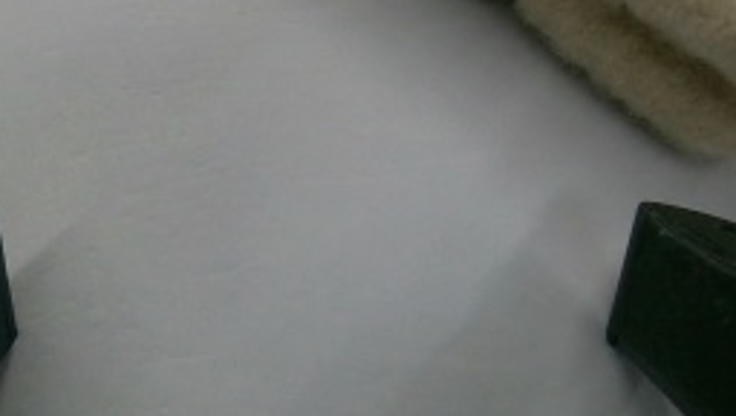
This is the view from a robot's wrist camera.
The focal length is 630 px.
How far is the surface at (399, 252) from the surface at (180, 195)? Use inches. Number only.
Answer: 1.5
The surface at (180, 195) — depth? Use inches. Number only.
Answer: 4.1
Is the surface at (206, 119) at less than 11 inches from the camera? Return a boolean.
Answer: true
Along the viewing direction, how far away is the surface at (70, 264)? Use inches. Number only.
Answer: 3.7
